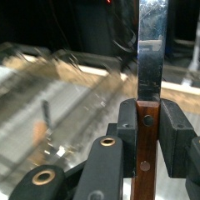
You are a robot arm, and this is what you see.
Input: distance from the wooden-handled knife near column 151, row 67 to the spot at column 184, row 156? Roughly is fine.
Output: Roughly 4 centimetres in a straight line.
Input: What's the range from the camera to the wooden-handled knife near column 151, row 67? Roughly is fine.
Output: It's roughly 8 centimetres from the lens.
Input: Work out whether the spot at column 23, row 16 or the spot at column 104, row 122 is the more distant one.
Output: I think the spot at column 23, row 16.
